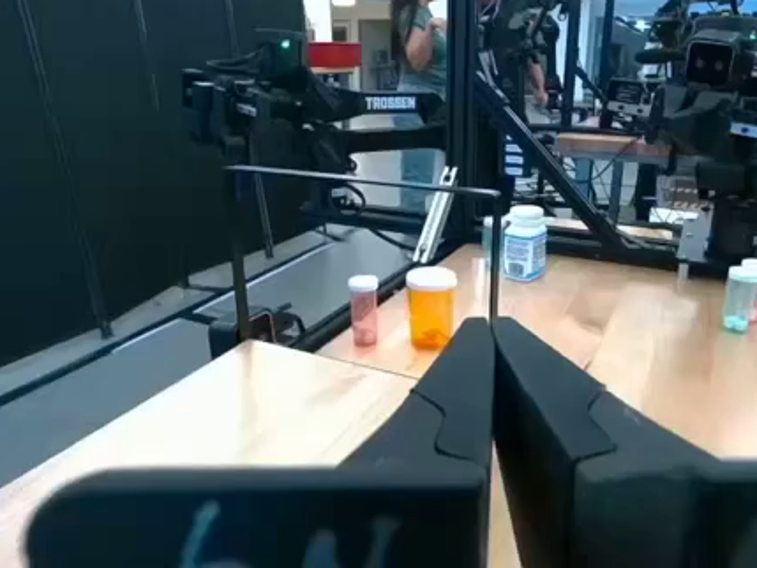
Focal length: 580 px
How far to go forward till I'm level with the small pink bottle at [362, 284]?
38.4 centimeters
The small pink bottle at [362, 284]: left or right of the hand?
left
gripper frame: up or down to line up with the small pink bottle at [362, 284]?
down
